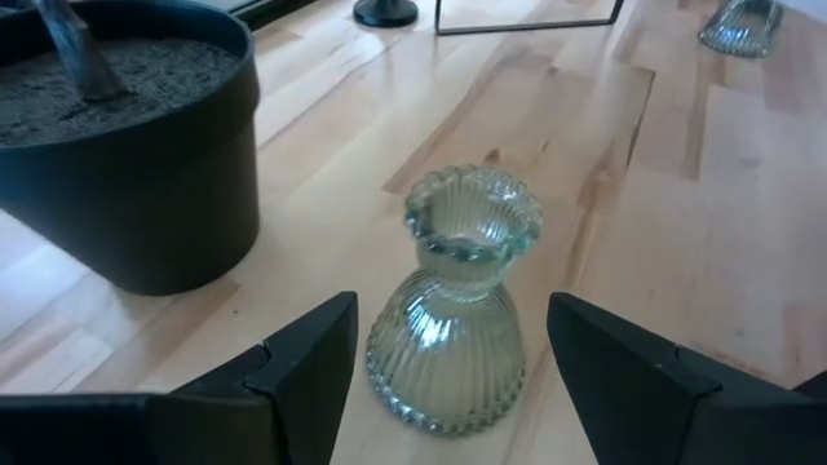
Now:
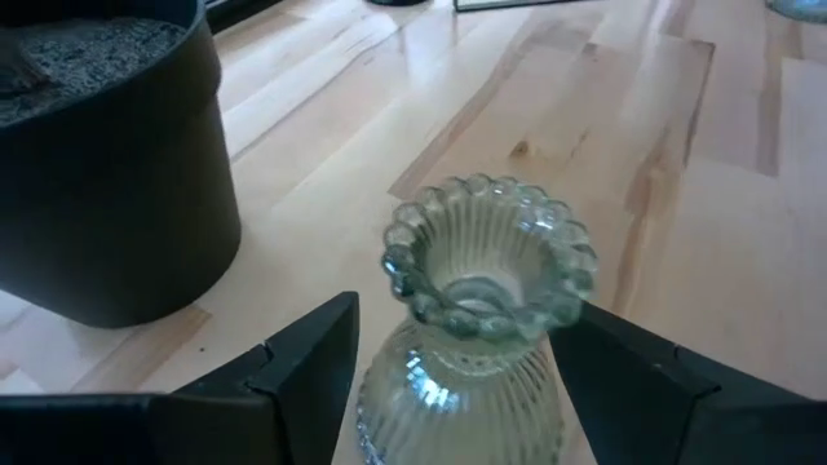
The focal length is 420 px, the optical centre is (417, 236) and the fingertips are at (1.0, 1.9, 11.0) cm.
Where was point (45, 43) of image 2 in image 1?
[111, 58]
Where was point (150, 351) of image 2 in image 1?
[188, 316]
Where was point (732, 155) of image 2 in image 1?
[663, 164]
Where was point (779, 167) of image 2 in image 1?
[700, 174]
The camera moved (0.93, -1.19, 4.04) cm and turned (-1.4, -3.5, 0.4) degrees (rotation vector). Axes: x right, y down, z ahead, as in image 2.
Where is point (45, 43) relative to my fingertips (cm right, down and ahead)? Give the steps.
In image 1: (111, 58)
Lens distortion: small
With the camera's turn undone = (111, 58) rotated by (1.4, 3.5, -0.4) degrees = (145, 55)
Disparity in x = 145 − 45 = 100 px
Pixels from centre = 145 − 417 = -272 px
Depth = (focal length × move right − pixels from centre × move ahead) / disparity = (420 × 0.93 − (-272) × 4.04) / 100 = (390.6 − (-1098.88)) / 100 = 1489.48 / 100 = 14.9 cm
Right of the camera ≈ -13.4 cm
Down from the camera ≈ -7.0 cm
From the fingertips = (right, down, depth) − fingertips = (-13.4, -7.0, 14.9) − (1.0, 1.9, 11.0) = (-14.4, -8.9, 3.9) cm
Would closing now pinch that exact spot? no
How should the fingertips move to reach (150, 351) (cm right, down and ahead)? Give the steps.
In image 1: (188, 316)
Lens distortion: small
With the camera's turn undone = (188, 316) rotated by (1.4, 3.5, -0.4) degrees = (222, 305)
Disparity in x = 222 − 150 = 72 px
Pixels from centre = 222 − 417 = -195 px
Depth = (focal length × move right − pixels from centre × move ahead) / disparity = (420 × 0.93 − (-195) × 4.04) / 72 = (390.6 − (-787.8)) / 72 = 1178.4 / 72 = 16.4 cm
Right of the camera ≈ -10.6 cm
Down from the camera ≈ 4.6 cm
From the fingertips = (right, down, depth) − fingertips = (-10.6, 4.6, 16.4) − (1.0, 1.9, 11.0) = (-11.6, 2.7, 5.4) cm
Would closing now pinch that exact spot? no
